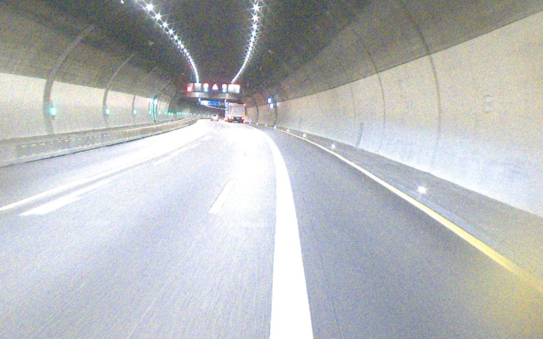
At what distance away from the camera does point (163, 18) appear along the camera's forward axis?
187ft

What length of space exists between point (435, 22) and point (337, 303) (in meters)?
13.4

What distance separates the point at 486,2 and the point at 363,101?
76.1 ft

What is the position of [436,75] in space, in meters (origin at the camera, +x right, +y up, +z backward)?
(4.29, 2.33, -21.31)

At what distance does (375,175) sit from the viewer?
69.5ft

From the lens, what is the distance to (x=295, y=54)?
2268 inches

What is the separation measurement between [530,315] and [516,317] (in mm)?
176

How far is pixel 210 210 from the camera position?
13061mm

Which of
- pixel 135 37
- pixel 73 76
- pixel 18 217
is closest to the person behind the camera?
pixel 18 217

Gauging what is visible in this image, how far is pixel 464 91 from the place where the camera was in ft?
60.8

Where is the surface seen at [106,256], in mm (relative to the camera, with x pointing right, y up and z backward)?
(-1738, -872, -8934)

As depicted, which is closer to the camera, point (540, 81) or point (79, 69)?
point (540, 81)

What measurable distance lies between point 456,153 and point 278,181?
4.22 m

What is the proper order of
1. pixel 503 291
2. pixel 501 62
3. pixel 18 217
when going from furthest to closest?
pixel 501 62
pixel 18 217
pixel 503 291

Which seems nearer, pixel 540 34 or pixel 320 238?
pixel 320 238

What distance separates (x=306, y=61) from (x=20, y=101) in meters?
20.2

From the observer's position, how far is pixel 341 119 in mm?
47687

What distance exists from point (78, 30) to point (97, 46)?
706cm

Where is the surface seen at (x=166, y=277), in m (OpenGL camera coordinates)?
(-0.97, -0.95, -7.86)

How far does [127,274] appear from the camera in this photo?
803cm

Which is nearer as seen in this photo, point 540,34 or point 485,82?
point 540,34

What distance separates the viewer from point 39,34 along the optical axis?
40316 millimetres

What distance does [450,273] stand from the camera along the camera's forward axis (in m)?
8.26
